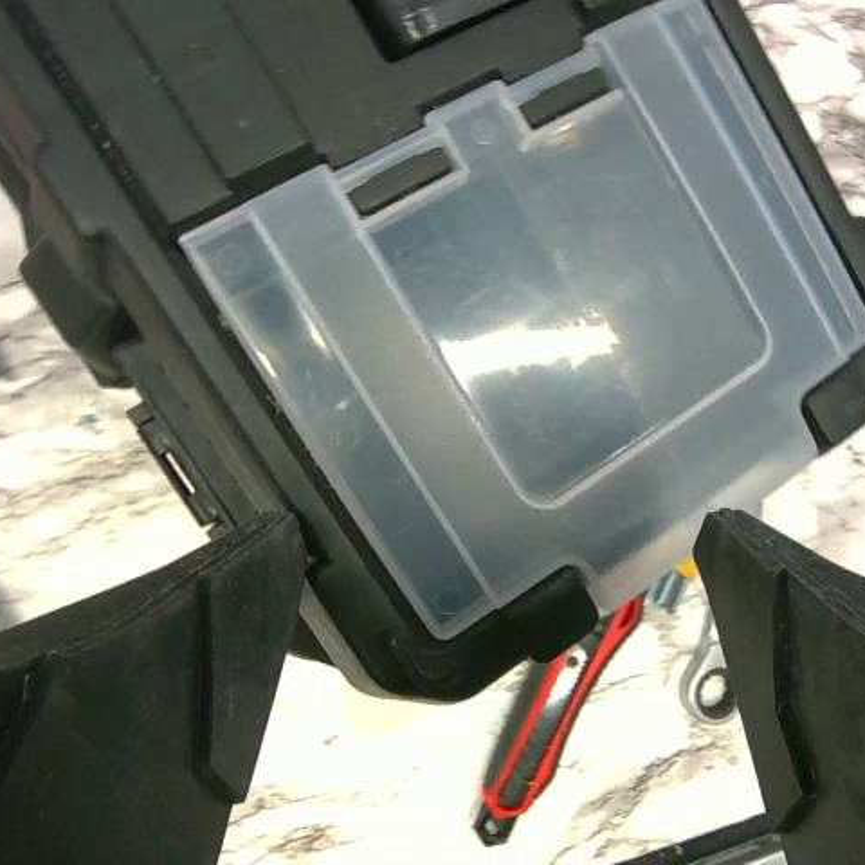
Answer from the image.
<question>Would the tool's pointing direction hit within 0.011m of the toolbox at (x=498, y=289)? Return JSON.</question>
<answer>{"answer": false}</answer>
